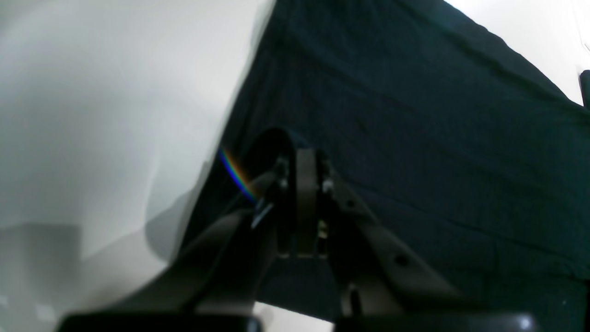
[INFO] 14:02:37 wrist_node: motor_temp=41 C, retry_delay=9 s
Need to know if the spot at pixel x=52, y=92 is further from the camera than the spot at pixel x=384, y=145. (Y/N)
N

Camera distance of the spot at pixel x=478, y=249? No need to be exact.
0.23 meters

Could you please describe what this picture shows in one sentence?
A dark gripper reaches over a large piece of black cloth spread on a pale, smooth surface, with a small rainbow-coloured streak of light near the middle.

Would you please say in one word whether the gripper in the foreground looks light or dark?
Dark

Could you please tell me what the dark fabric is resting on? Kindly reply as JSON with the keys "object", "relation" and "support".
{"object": "dark fabric", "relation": "on", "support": "pale surface"}

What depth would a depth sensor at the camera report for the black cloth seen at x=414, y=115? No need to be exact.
0.24 meters

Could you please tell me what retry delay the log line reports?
The log line reports a retry delay of 9 s.

